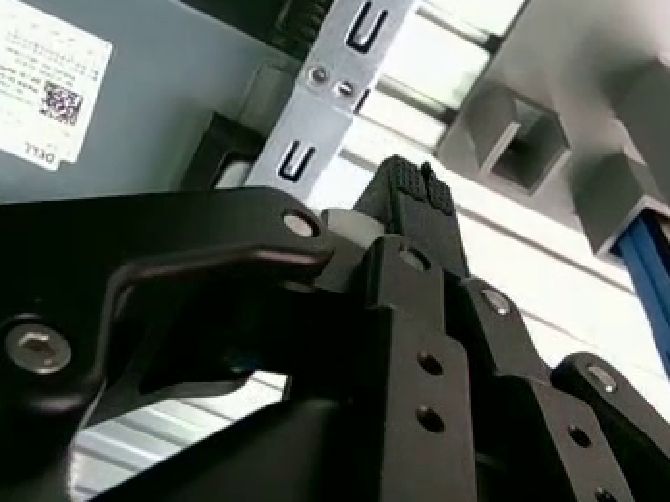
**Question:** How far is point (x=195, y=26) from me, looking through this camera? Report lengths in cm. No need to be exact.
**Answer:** ~19 cm

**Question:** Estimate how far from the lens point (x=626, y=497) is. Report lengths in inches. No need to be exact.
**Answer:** ~3 in

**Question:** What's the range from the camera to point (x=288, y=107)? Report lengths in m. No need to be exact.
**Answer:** ~0.18 m

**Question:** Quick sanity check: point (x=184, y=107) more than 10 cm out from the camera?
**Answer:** yes

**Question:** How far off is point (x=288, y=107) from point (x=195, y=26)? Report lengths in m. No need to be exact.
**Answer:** ~0.03 m

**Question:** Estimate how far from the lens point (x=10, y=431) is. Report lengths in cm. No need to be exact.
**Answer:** ~7 cm

